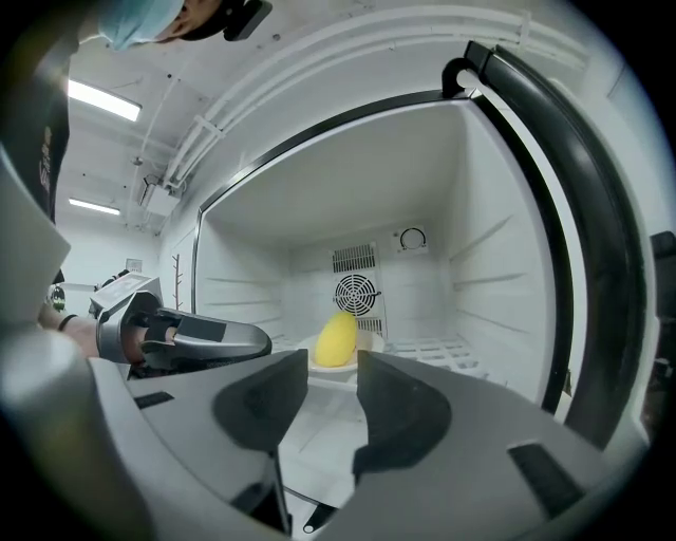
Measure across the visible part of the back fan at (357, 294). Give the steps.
Real span ≈ 8.0 cm
Opposite edges: (336, 284), (374, 303)
Span in the image = √((374 − 336)² + (303 − 284)²) = 42 px
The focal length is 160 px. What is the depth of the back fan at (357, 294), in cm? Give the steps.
Depth = focal length × real span ÷ span in the image = 160 × 8.0 ÷ 42 = 30.5 cm
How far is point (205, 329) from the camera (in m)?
0.091
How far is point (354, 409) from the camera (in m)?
0.255
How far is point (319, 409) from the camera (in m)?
0.267
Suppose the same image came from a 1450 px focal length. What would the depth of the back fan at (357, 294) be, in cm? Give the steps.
Depth = focal length × real span ÷ span in the image = 1450 × 8.0 ÷ 42 = 276.2 cm
